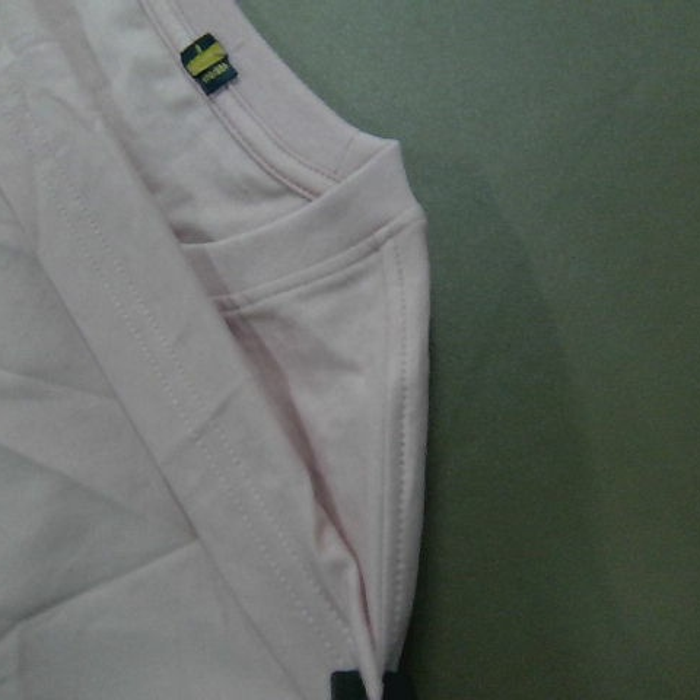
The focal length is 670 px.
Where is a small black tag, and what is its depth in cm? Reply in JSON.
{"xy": [206, 61], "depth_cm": 20.2}
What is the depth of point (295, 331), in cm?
19.3
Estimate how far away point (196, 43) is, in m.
0.20
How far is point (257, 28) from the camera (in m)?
0.20
